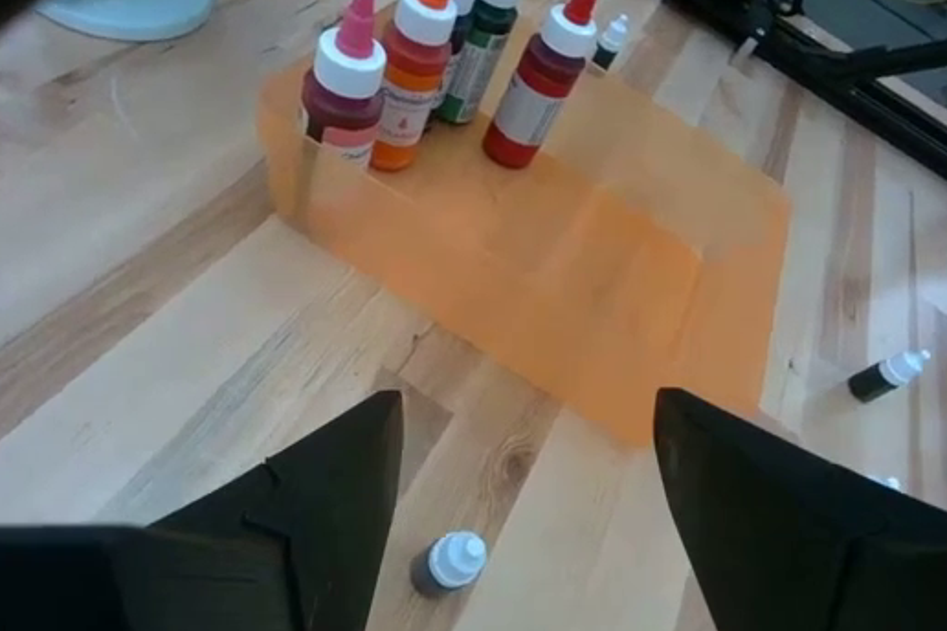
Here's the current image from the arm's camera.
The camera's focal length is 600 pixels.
Operator: If paper is unrolled rightward across the image from beyond both, which of the red cap @ [582, 17] or the orange bottle @ [415, 41] vanishes under it second?
Robot: The red cap.
Operator: To carry the orange bottle @ [415, 41] over to the red cap @ [582, 17], should the arm head toward the left side of the frame?
Robot: No.
Operator: Sweeping upward from the bottom border of the picture, would the white cap @ [457, 556] be reached before the red cap @ [582, 17]?
Robot: Yes.
Operator: In a NumPy image array indexed as img[row, col] with row 0 at the top, is the row index of the white cap @ [457, 556] larger than that of the orange bottle @ [415, 41]?
Robot: Yes.
